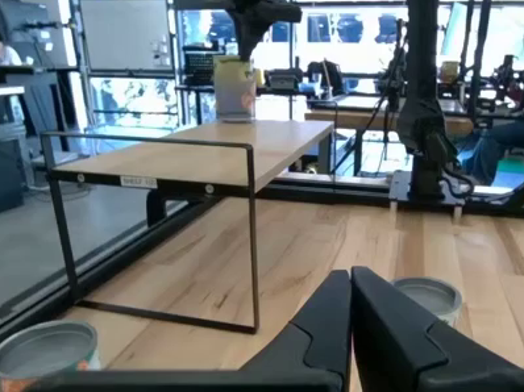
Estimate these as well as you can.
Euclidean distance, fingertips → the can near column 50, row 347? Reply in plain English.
Measured from the fingertips, the can near column 50, row 347 is 29.6 centimeters away.
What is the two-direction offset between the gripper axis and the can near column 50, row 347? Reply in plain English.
The alignment correction needed for the can near column 50, row 347 in the gripper frame is 20.1 centimeters to the left and 14.5 centimeters down.
